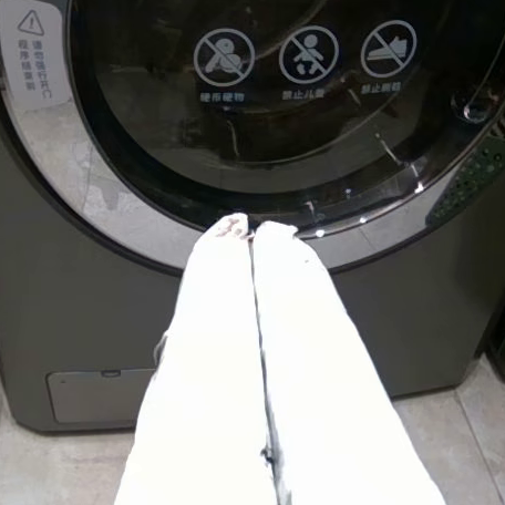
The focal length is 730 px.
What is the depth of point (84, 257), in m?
0.766
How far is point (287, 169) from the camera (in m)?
0.730
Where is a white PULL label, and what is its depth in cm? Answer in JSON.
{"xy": [28, 18], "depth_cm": 57.5}
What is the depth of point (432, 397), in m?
1.066
